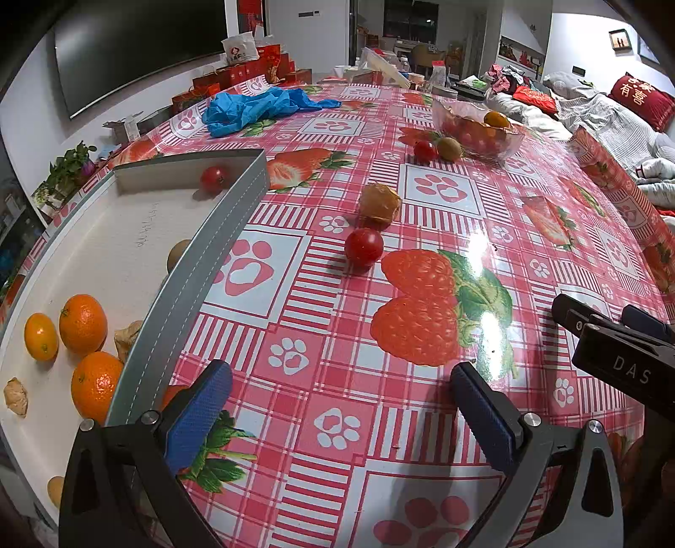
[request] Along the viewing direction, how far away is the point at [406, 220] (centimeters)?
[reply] 17.6 cm
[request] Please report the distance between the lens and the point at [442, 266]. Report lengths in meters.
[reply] 0.151 m
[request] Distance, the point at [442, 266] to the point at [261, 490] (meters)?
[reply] 0.154 m
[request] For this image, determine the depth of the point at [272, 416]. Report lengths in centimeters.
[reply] 10.1 cm
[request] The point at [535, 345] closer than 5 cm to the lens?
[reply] No
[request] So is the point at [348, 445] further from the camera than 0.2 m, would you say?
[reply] No
